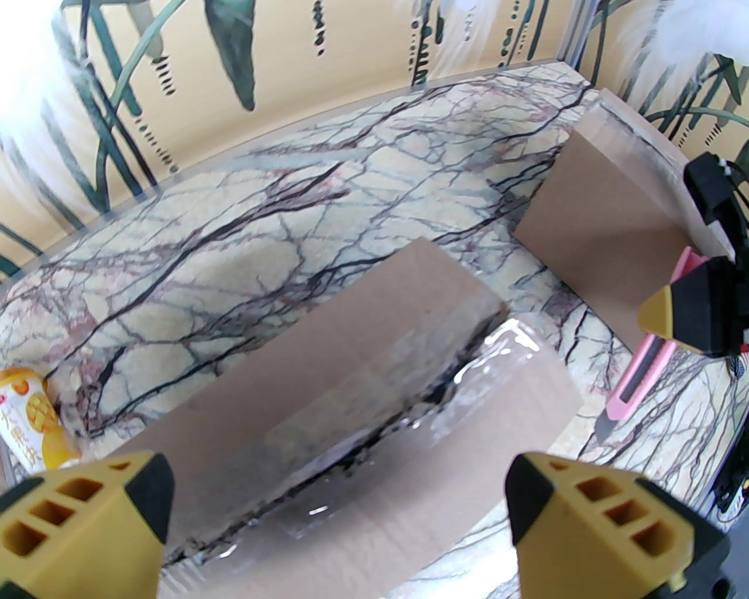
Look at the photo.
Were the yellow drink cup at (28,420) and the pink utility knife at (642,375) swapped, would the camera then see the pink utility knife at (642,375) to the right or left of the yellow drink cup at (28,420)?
Left.
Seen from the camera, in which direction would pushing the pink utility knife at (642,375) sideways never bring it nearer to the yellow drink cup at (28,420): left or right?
Right.
